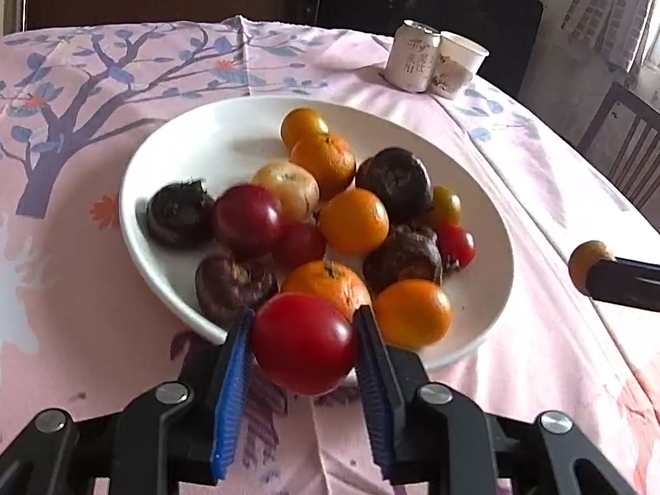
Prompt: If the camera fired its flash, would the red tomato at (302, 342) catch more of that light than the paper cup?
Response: Yes

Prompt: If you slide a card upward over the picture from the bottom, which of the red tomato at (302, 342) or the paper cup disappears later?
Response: The paper cup

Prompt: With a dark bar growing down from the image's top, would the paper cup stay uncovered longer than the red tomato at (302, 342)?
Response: No

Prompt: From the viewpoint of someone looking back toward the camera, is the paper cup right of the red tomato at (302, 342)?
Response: No

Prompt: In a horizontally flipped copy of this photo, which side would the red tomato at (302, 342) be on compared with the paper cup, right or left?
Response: Right

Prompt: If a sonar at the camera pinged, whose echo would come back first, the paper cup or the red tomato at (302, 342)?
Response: The red tomato

